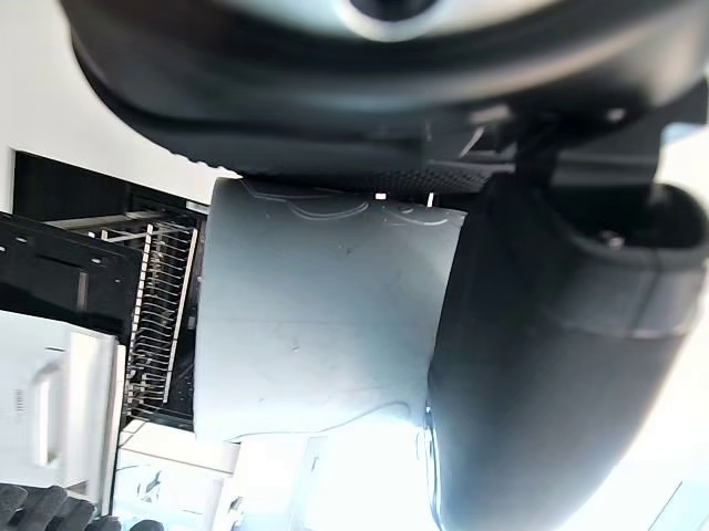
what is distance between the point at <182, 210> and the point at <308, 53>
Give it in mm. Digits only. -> 782
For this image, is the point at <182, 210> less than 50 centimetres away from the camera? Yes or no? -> no
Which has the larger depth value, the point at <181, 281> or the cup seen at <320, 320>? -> point at <181, 281>
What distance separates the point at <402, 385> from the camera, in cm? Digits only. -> 8
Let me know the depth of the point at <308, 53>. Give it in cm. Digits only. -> 4
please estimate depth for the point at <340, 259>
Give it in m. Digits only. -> 0.07
